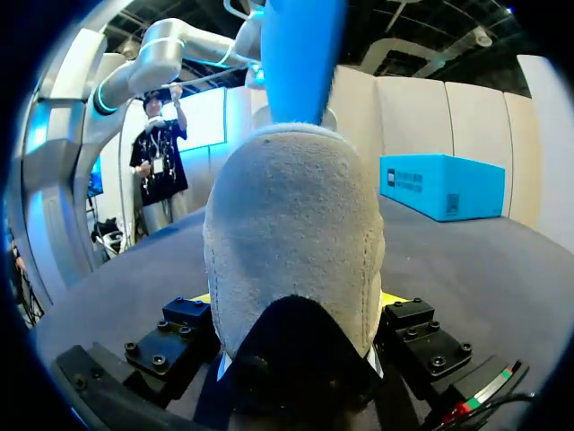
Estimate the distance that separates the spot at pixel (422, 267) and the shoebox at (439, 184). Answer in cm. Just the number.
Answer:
23.3
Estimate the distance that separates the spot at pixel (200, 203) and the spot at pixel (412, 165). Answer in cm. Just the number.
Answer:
222.3
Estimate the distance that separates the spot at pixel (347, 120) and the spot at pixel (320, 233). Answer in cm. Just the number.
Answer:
177.3
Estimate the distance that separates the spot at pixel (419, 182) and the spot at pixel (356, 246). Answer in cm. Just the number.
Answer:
43.5
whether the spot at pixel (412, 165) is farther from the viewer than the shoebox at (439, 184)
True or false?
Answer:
True
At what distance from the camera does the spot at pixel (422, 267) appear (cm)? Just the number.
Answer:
18.2
